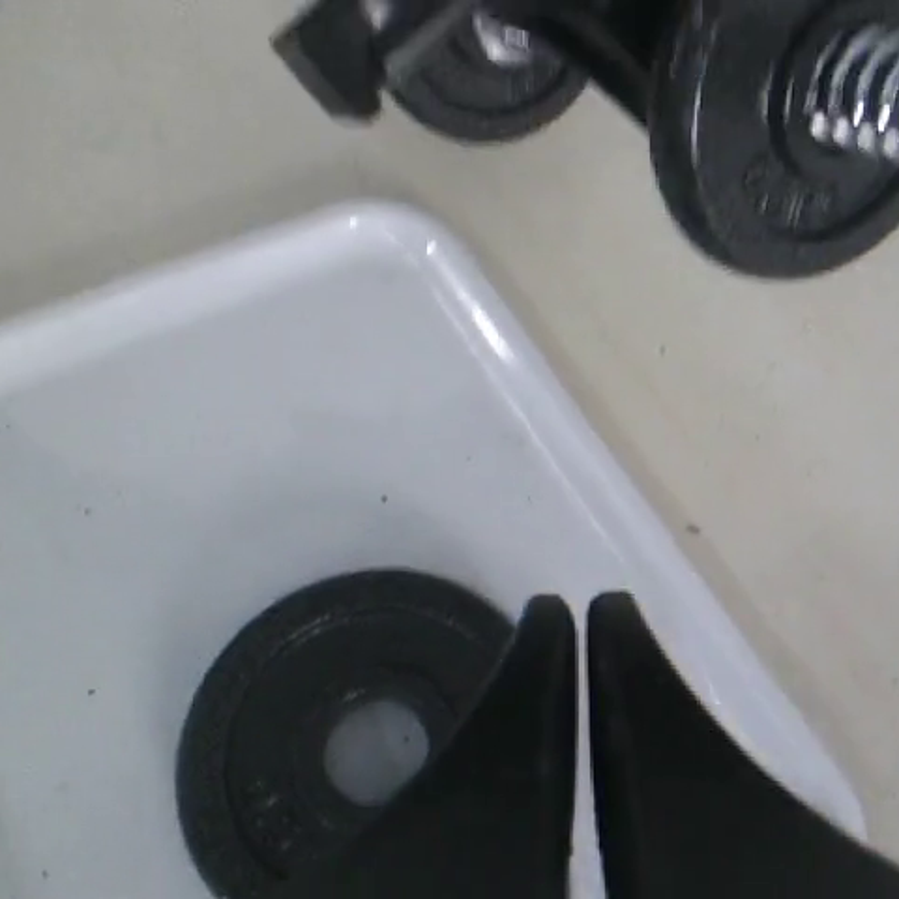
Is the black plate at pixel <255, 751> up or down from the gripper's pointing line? down
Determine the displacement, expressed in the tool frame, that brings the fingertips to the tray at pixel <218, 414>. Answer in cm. left by 11.0 cm / down by 2.5 cm / forward by 16.1 cm
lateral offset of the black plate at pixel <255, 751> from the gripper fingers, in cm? left by 8.0 cm
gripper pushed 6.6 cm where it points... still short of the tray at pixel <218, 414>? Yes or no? yes
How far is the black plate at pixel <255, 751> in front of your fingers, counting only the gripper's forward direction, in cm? 8.0 cm
